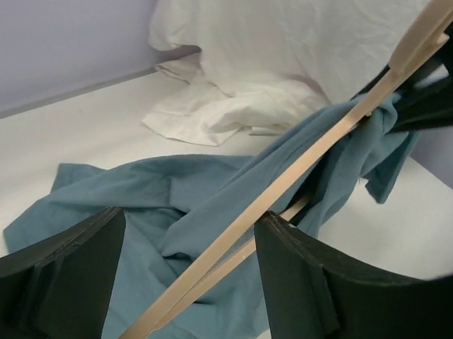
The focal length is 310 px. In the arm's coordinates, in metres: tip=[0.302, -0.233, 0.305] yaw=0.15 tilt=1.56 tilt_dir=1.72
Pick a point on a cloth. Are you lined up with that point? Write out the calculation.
Cloth: at (179, 201)
Going straight down, the gripper lands at: (157, 334)
Error right in the picture: about 0.014 m
Error up in the picture: about 0.180 m
Picture right, in the arm's axes = (cos(yaw), sin(yaw)) = (cos(0.15), sin(0.15)) = (0.989, 0.149)
Picture up, in the arm's axes = (-sin(yaw), cos(yaw)) = (-0.149, 0.989)
Move = error right * picture right + error up * picture up = 0.014 * (0.989, 0.149) + 0.180 * (-0.149, 0.989) = (-0.013, 0.180) m
New position = tip + move = (0.302, -0.233) + (-0.013, 0.180) = (0.289, -0.053) m
Length of the move = sqrt((-0.013)^2 + 0.180^2) = 0.180 m
Lined up (within 0.02 m)? 0.180 >= 0.02, so no
